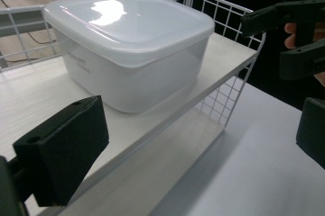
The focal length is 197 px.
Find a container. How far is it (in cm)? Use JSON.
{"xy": [134, 49], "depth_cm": 12.6}
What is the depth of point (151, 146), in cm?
37.2
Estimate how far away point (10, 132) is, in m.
0.140
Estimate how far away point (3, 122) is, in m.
0.146
